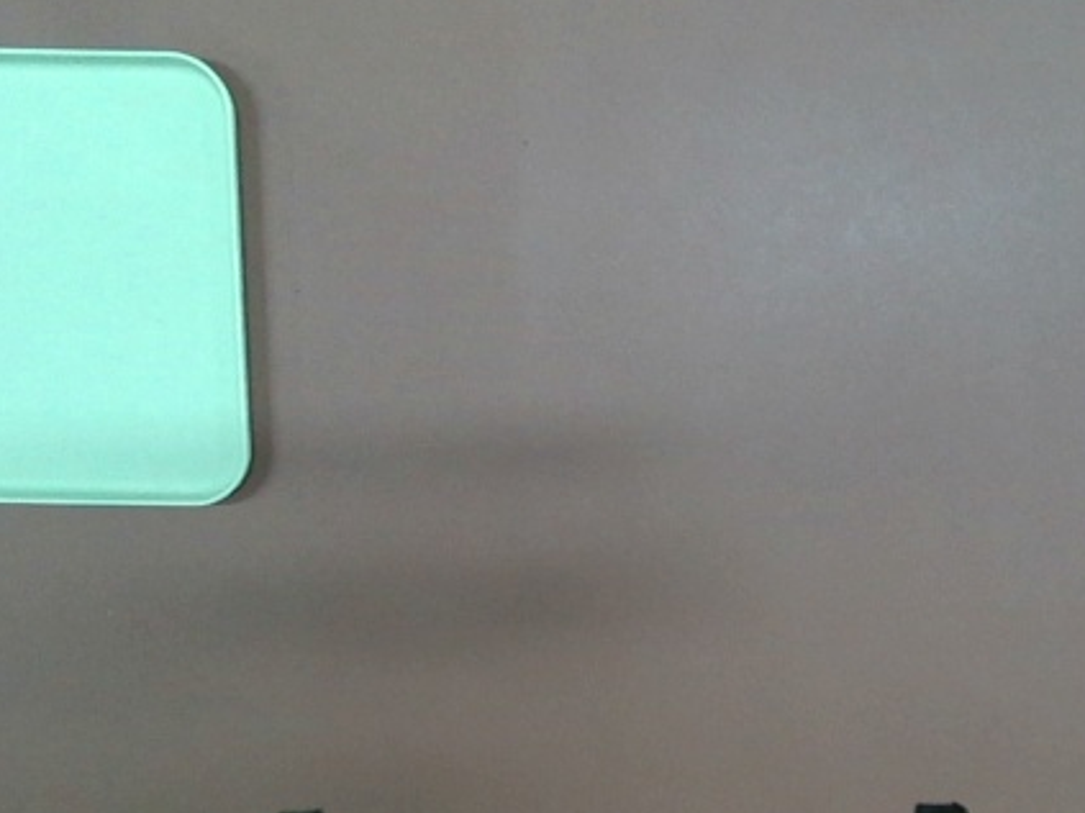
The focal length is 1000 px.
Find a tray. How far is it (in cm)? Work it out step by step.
Pixel: (52, 250)
Edge pixels: (56, 52), (56, 501)
Apparent span = 501 - 52 = 449 px
Physical span ≈ 26.7 cm
Distance from the camera = focal length × physical span / apparent span = 1000 × 26.7 / 449 = 59.5 cm
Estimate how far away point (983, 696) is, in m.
0.629
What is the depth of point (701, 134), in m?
0.578
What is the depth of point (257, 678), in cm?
63.1
